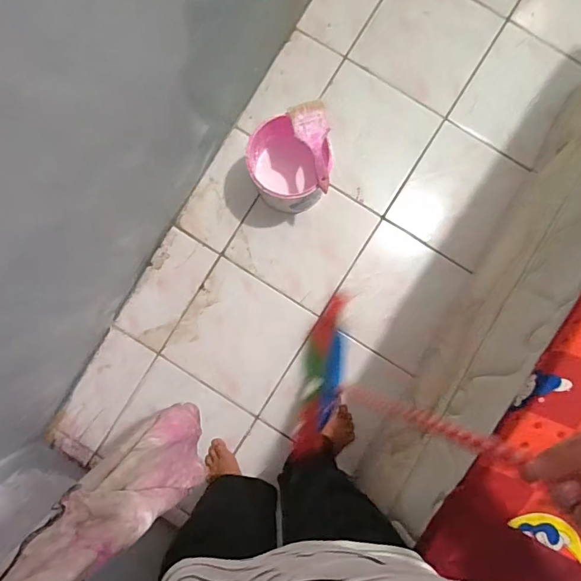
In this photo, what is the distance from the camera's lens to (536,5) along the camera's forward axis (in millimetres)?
1011

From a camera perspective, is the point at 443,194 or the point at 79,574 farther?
the point at 443,194

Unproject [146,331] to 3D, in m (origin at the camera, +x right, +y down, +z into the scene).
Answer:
(-0.357, 0.102, 1.060)

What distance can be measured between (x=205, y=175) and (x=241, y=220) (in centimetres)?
13.9

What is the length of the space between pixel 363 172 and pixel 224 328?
502mm

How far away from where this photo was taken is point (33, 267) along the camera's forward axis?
27.39 inches

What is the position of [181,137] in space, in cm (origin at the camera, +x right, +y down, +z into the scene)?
(-22.9, -32.2, 89.5)

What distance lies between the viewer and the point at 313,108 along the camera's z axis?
844 millimetres

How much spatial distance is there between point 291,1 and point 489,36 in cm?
47.5

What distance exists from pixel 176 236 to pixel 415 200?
58.6cm

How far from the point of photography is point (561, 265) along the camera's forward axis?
2.042 ft

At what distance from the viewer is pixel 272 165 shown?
98.1cm

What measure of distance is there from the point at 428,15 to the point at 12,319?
3.614 ft

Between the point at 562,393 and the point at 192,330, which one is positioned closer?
the point at 562,393

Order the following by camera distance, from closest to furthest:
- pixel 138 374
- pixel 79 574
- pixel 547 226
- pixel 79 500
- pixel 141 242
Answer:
pixel 79 574 → pixel 79 500 → pixel 547 226 → pixel 141 242 → pixel 138 374

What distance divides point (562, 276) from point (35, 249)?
79.8cm

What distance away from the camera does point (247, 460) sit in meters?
1.001

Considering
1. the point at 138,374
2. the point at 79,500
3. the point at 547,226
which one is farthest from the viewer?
the point at 138,374

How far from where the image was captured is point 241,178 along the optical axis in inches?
40.33

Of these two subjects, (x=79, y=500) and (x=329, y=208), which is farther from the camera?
(x=329, y=208)

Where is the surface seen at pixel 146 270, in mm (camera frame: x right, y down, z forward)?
(-346, -49, 1021)

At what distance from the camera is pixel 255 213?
103.4 cm

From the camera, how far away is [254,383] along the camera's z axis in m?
1.067
